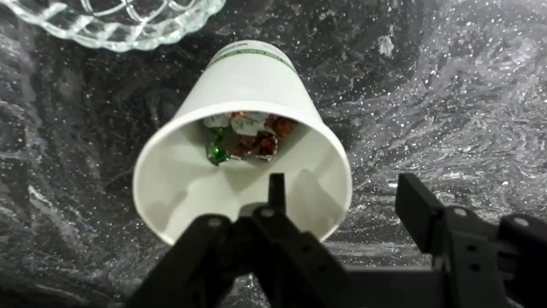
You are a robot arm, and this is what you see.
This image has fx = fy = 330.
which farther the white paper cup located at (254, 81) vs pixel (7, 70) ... pixel (7, 70)
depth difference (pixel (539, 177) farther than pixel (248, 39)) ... 8 centimeters
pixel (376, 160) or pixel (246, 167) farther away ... pixel (376, 160)
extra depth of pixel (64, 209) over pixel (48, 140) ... 4 centimeters
